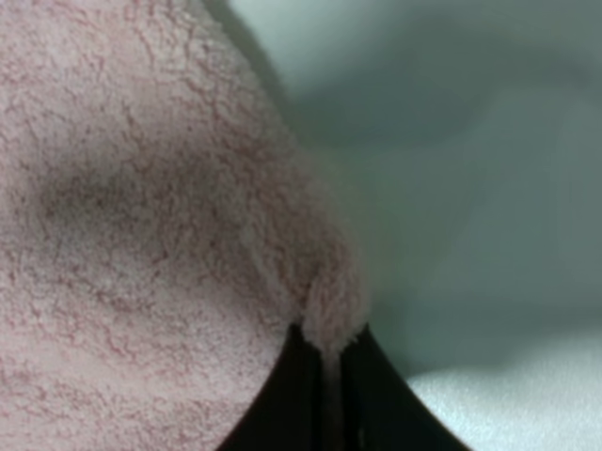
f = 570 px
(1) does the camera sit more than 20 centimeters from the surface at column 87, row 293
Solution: Nope
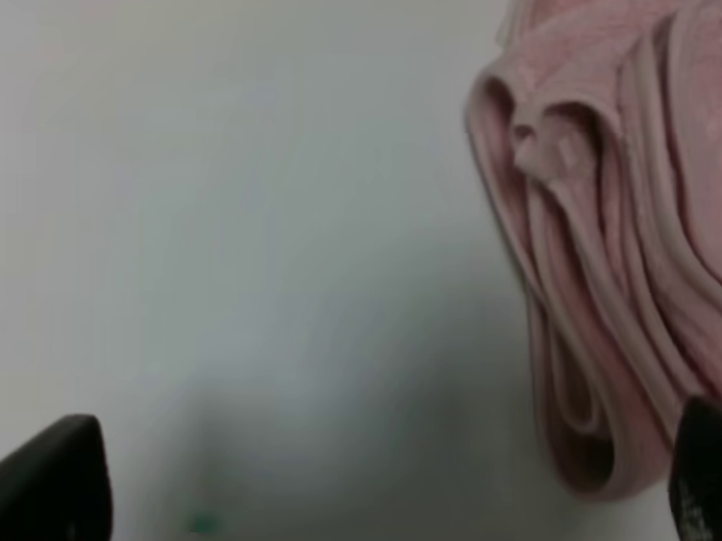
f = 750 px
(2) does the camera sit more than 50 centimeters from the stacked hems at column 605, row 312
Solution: Nope
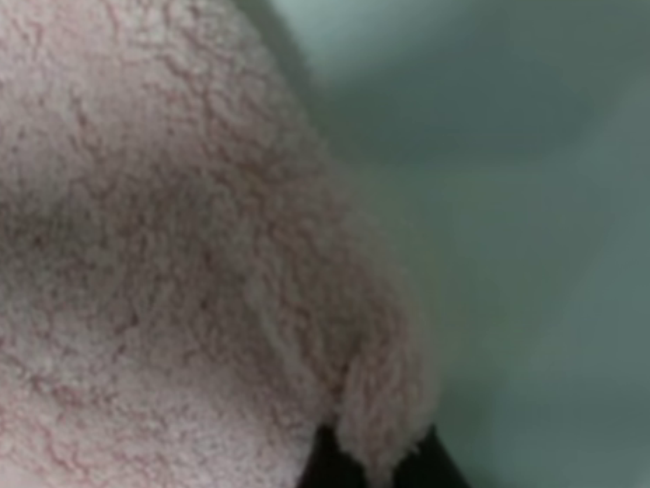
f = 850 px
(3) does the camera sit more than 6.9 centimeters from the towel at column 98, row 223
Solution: Yep
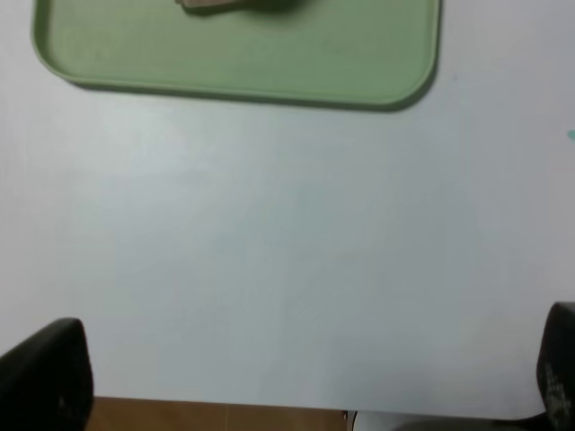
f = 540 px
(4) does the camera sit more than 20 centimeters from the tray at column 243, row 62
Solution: Yep
